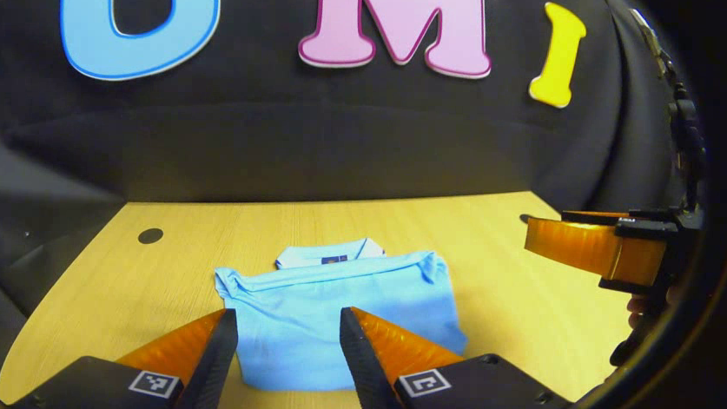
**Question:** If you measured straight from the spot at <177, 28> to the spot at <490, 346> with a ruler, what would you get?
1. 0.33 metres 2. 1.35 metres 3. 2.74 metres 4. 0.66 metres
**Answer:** 4

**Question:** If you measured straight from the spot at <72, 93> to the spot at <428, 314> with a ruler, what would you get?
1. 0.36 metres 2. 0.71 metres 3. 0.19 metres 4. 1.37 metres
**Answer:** 2

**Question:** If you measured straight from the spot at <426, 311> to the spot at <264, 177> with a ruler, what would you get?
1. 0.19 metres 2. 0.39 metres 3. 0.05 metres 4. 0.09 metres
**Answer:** 2

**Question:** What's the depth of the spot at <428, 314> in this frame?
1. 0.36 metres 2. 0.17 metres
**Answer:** 1

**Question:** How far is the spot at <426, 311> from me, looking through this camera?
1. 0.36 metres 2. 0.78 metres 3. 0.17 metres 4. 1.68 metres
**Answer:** 1

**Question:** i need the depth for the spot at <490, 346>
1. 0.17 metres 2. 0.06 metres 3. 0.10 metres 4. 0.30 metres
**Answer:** 4

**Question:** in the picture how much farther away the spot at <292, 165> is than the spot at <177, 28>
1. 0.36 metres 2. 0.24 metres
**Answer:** 2

